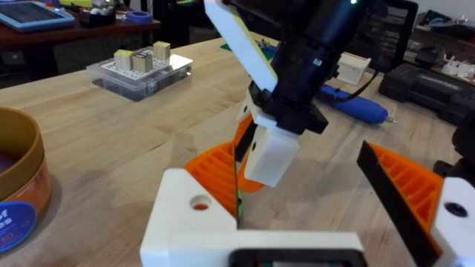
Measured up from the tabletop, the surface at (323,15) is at 24.3cm.
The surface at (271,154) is 12.4cm above the tabletop.
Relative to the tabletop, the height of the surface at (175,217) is 21.4cm.
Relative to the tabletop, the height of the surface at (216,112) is 0.0cm.
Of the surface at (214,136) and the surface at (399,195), the surface at (214,136) is lower.
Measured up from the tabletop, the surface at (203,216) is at 21.5cm.
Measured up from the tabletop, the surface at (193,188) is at 21.2cm.
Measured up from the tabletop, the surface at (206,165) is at 20.6cm.
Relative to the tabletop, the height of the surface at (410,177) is 21.7cm.
